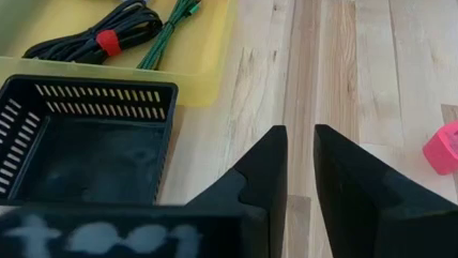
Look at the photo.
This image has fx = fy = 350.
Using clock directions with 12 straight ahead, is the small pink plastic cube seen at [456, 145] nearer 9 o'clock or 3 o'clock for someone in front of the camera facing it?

9 o'clock

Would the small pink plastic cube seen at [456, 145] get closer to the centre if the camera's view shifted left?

no

